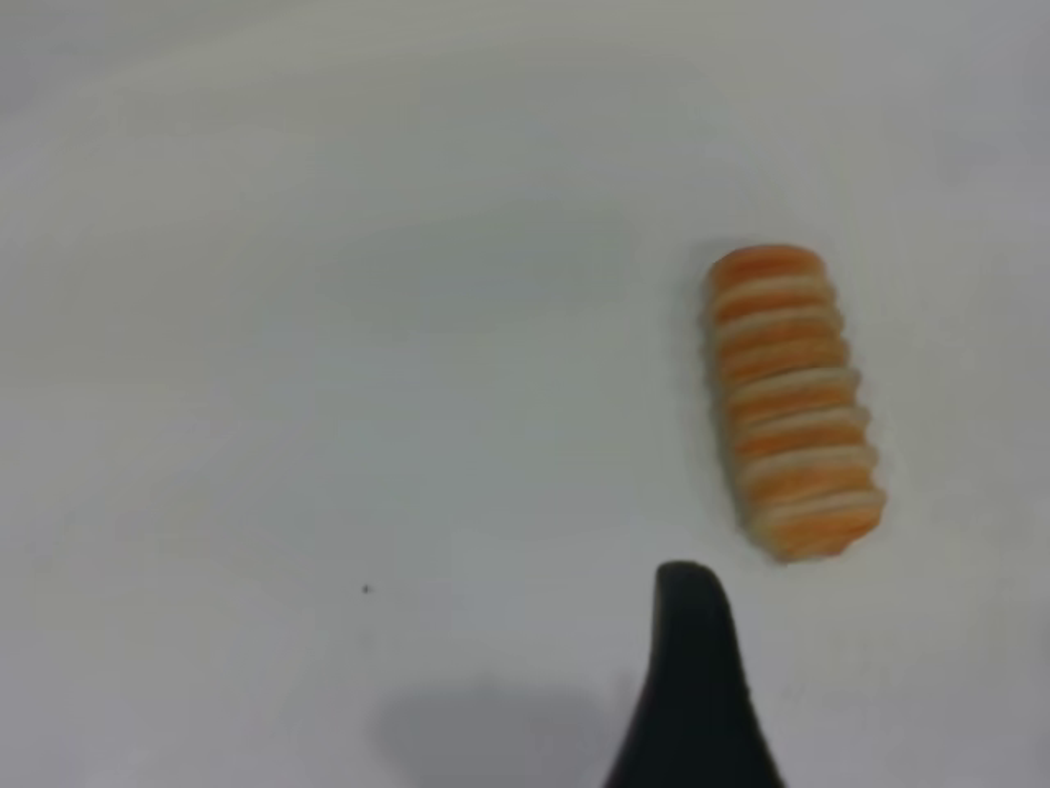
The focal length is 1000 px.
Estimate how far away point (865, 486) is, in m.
0.44
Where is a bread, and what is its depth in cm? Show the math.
Position in the image: (794, 401)
Endpoints: (753, 247), (822, 556)
Size in the image = sqrt((822 - 753)^2 + (556 - 247)^2) = 317 px
True size ≈ 14.9 cm
Depth = focal length * true size / size in the image = 1000 * 14.9 / 317 = 47.0 cm
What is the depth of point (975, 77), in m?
0.55
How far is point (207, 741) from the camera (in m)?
0.45
